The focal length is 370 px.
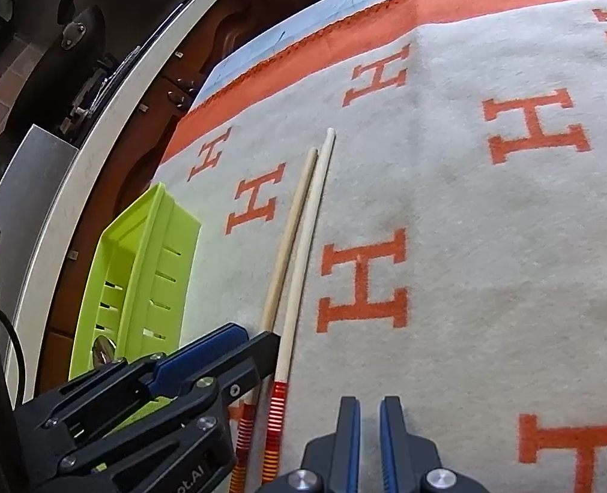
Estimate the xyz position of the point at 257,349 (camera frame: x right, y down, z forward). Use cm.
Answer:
(-2.2, 4.6, 16.3)

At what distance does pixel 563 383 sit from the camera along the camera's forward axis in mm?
89

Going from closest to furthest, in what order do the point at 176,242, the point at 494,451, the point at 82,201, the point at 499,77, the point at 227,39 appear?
1. the point at 494,451
2. the point at 499,77
3. the point at 176,242
4. the point at 82,201
5. the point at 227,39

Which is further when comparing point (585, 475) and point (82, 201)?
point (82, 201)

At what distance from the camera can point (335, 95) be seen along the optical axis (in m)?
0.244

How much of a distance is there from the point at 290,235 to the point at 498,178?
0.110 m

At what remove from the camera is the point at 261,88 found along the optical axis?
333 mm

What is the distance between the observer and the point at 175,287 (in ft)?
0.806

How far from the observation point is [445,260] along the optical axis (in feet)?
0.453

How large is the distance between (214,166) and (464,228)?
0.763 feet

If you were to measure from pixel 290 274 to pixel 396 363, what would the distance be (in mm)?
79

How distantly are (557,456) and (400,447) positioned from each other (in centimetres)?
5.4

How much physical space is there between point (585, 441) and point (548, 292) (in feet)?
0.176

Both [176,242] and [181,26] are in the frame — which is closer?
[176,242]

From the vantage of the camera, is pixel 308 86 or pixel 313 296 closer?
pixel 313 296

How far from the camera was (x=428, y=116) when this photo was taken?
0.590 feet

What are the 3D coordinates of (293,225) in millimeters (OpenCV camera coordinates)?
(-5, -12, 203)

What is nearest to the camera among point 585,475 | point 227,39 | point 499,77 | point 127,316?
point 585,475

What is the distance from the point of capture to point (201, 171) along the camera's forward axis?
1.074 ft

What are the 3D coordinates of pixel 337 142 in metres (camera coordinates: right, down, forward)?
(0.019, -0.064, 0.216)

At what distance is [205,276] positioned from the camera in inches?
9.65

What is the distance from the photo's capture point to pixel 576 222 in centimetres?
10.9

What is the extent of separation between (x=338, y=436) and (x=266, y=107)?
277mm
